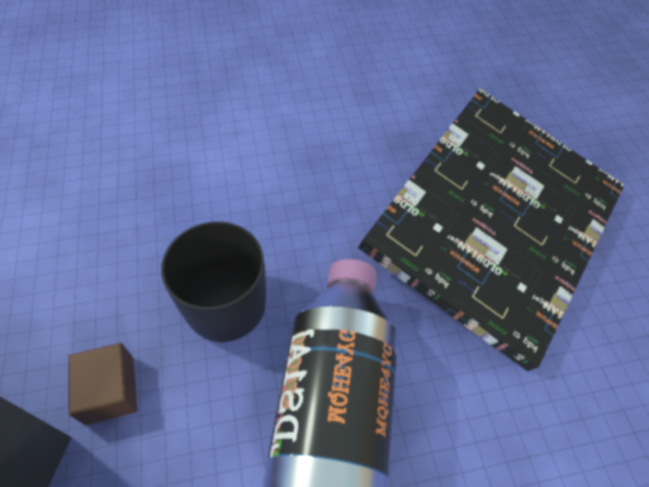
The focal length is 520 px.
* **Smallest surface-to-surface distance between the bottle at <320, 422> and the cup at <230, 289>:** 25 millimetres
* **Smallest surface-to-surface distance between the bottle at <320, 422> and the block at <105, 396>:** 86 millimetres
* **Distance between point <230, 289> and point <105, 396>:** 101 millimetres
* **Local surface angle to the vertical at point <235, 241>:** 2 deg
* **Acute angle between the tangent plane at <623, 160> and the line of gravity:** 90 deg
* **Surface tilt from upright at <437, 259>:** 78 deg
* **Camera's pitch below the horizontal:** 58 deg
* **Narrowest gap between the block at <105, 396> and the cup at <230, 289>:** 38 millimetres
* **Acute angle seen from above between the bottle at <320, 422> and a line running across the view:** 82 deg
